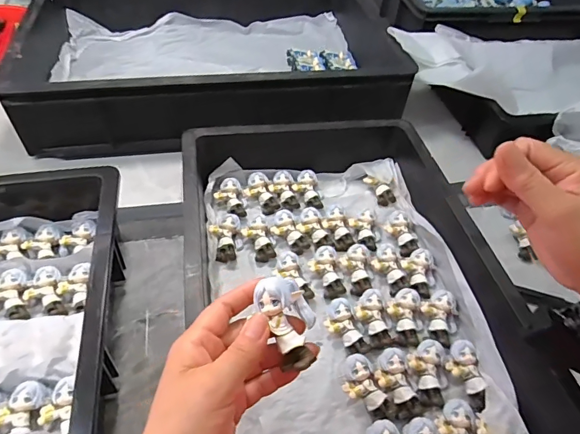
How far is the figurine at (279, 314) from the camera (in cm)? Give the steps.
Edge pixels: (265, 277), (308, 367)
Actual span: about 6.8 cm
Apparent span = sqrt((308 - 265)^2 + (367 - 277)^2) = 100 px
Focal length: about 410 px
Distance = focal length * actual span / apparent span = 410 * 6.8 / 100 = 27.9 cm
